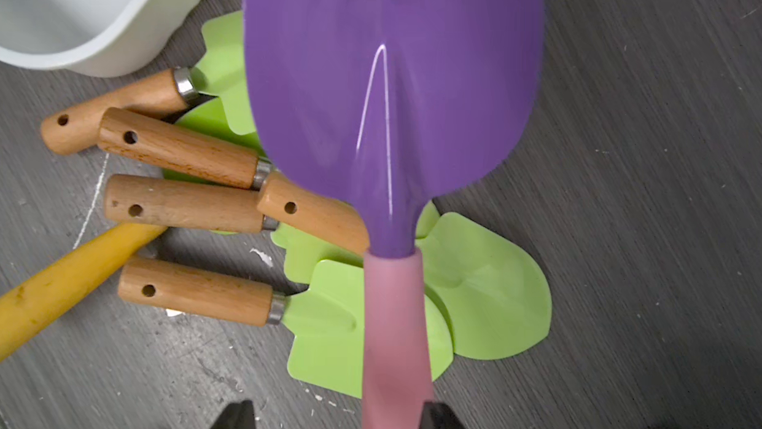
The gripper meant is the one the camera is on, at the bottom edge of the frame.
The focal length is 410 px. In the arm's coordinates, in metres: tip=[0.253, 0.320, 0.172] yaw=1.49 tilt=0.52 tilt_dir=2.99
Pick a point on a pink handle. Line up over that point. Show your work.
Pink handle: at (392, 391)
Spot straight below the gripper: (337, 296)
Gap right in the image ≈ 0.013 m
Gap up in the image ≈ 0.002 m
Image right, in the arm's axes = (cos(yaw), sin(yaw)) = (cos(1.49), sin(1.49)) = (0.081, 0.997)
Image up, in the arm's axes = (-sin(yaw), cos(yaw)) = (-0.997, 0.081)
Move = gap right * image right + gap up * image up = 0.013 * (0.081, 0.997) + 0.002 * (-0.997, 0.081) = (-0.001, 0.013) m
New position = tip + move = (0.253, 0.320) + (-0.001, 0.013) = (0.252, 0.333) m
Distance to move = sqrt((-0.001)^2 + 0.013^2) = 0.013 m
Lined up to begin with (within 0.02 m)? 0.013 < 0.02, so yes
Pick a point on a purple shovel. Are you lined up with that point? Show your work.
Purple shovel: at (389, 71)
Spot straight below the gripper: (337, 296)
Gap right in the image ≈ 0.010 m
Gap up in the image ≈ 0.077 m
Image right, in the arm's axes = (cos(yaw), sin(yaw)) = (cos(1.49), sin(1.49)) = (0.081, 0.997)
Image up, in the arm's axes = (-sin(yaw), cos(yaw)) = (-0.997, 0.081)
Move = gap right * image right + gap up * image up = 0.010 * (0.081, 0.997) + 0.077 * (-0.997, 0.081) = (-0.076, 0.016) m
New position = tip + move = (0.253, 0.320) + (-0.076, 0.016) = (0.177, 0.336) m
Distance to move = sqrt((-0.076)^2 + 0.016^2) = 0.078 m
Lined up (within 0.02 m)? 0.078 >= 0.02, so no
